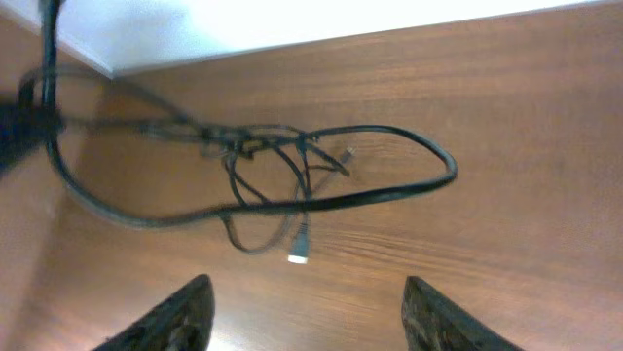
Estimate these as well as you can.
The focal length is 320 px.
Question: Range to the surface at column 480, row 105 in millimetres?
Answer: approx. 481 mm

Question: Identify whichever of the surface at column 546, row 145 and the surface at column 37, row 38 lies farther from the camera.
Answer: the surface at column 37, row 38

Question: In terms of depth, which comes first from the camera: the surface at column 438, row 224 or the surface at column 98, row 116?
Answer: the surface at column 438, row 224

Question: Estimate the distance between the camera and the surface at column 36, row 32. Use millimetres.
Answer: approx. 764 mm

Question: Length of the straight line joining the surface at column 546, row 145 and the surface at column 346, row 179 in millimetres?
Answer: approx. 286 mm

